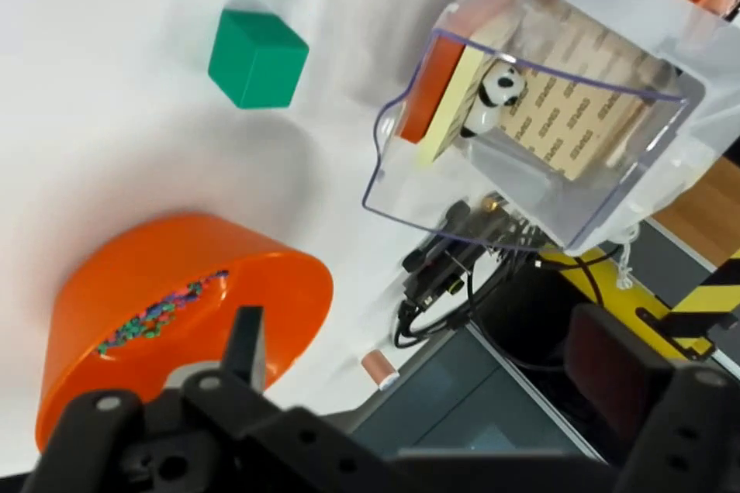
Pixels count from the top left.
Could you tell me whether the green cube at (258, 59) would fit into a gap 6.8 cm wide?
Yep
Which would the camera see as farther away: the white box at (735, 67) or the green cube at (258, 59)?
The white box
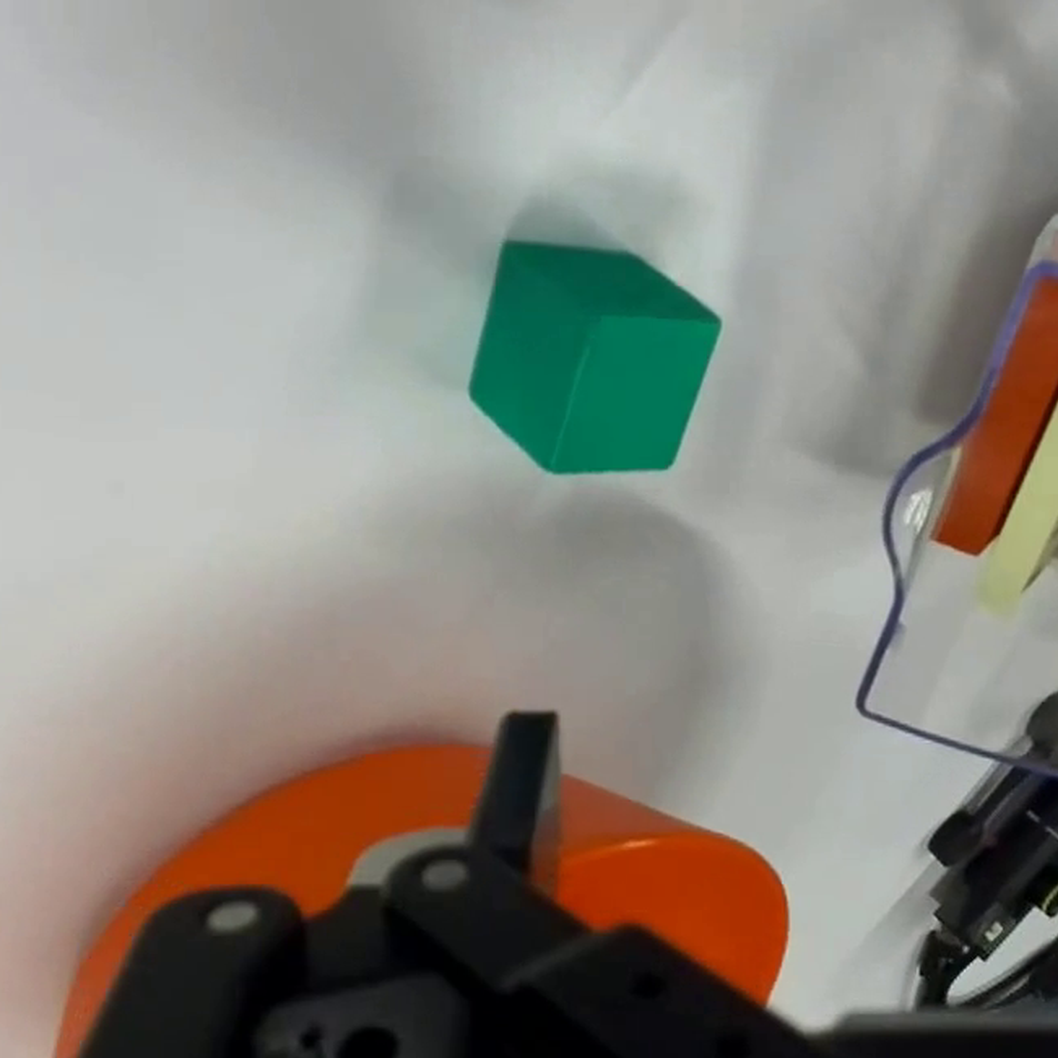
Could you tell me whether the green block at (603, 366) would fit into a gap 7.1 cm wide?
Yep
